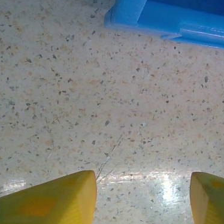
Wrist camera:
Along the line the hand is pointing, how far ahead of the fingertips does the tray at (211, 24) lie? Around 7.7 cm forward.
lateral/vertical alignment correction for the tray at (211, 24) Translate 4.0 cm to the right and 4.9 cm up.
